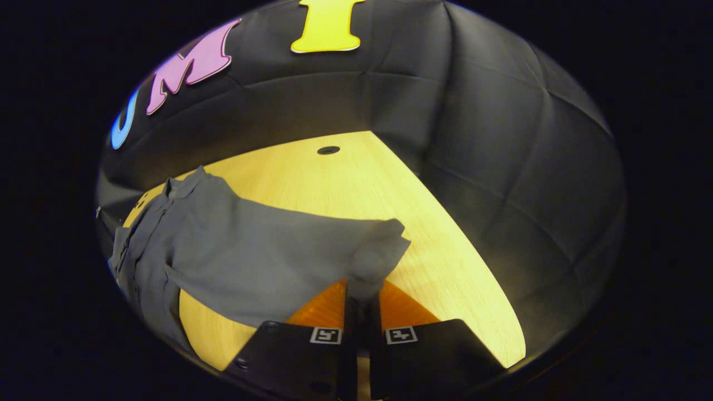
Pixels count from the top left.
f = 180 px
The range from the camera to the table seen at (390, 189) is 25.5 cm.
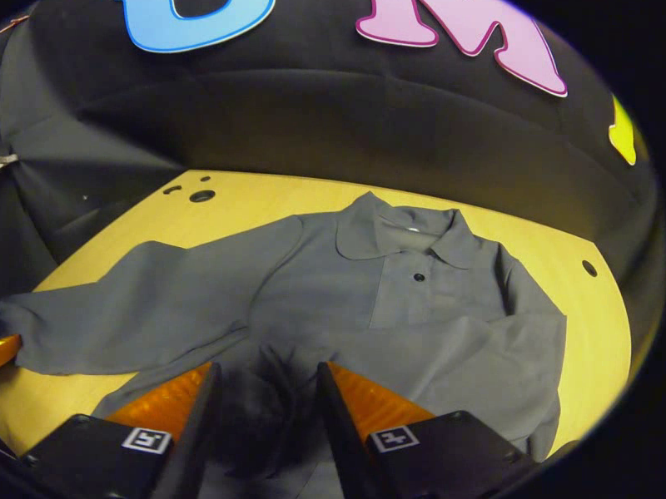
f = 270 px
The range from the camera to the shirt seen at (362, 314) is 27.9 cm.
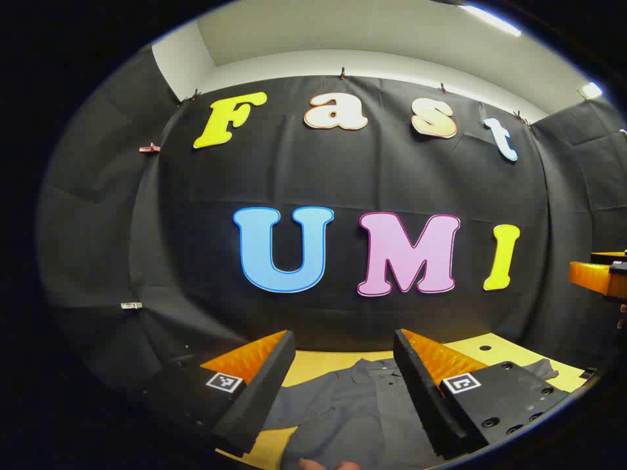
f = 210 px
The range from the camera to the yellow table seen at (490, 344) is 50.3 cm.
